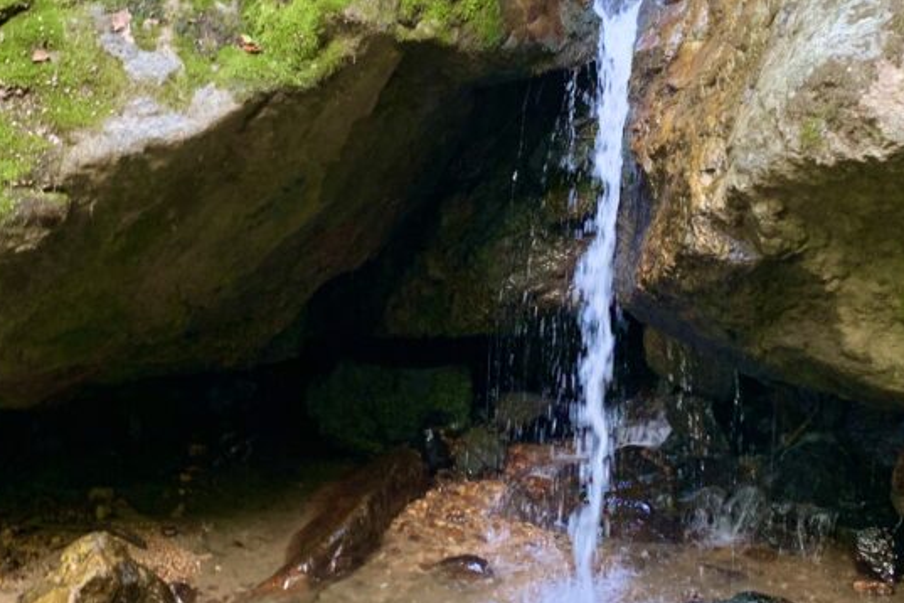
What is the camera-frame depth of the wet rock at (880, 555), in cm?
508.6
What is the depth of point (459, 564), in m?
5.332
